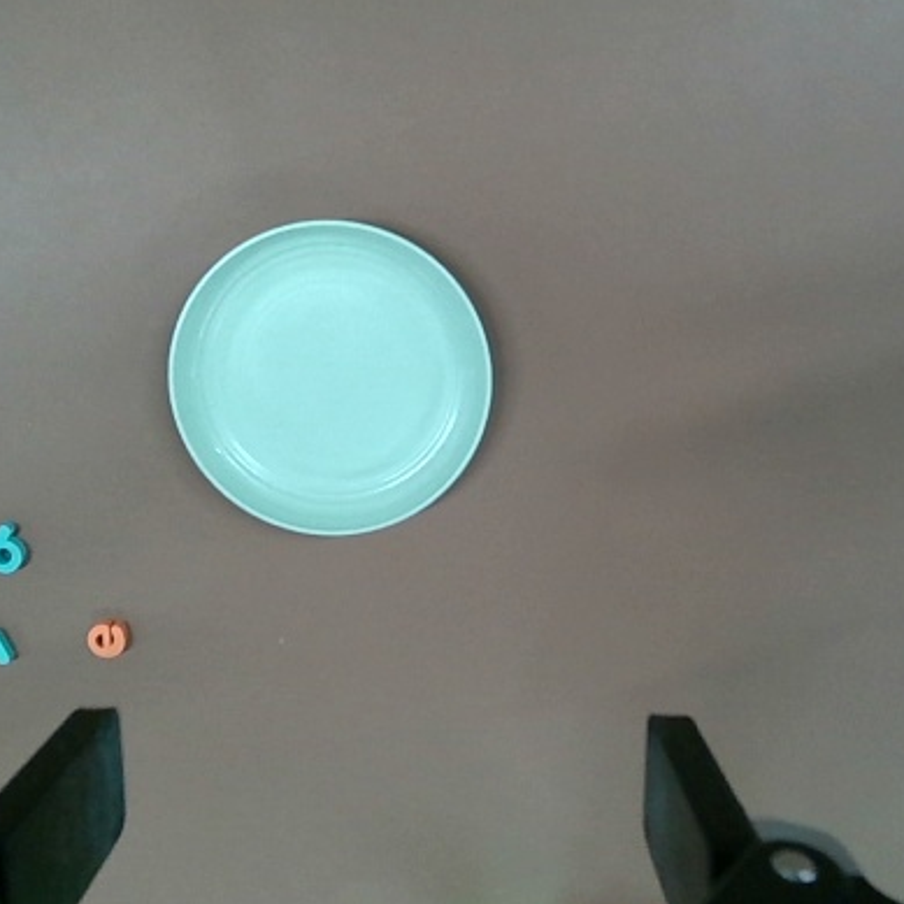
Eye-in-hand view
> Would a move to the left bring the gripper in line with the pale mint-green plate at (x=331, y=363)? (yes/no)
Yes.
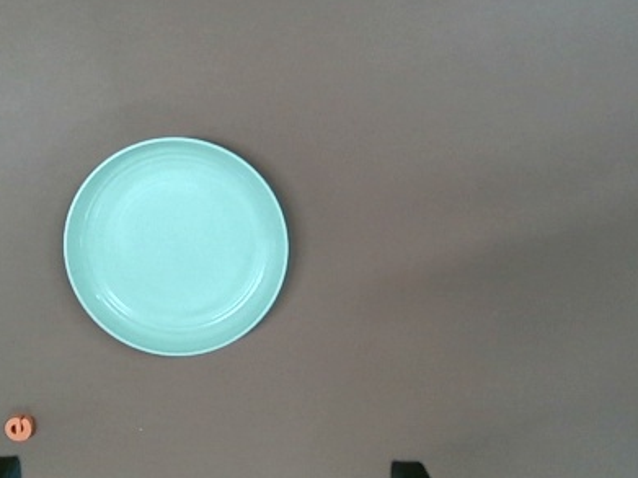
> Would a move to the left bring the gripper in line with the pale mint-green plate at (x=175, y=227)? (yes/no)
Yes.
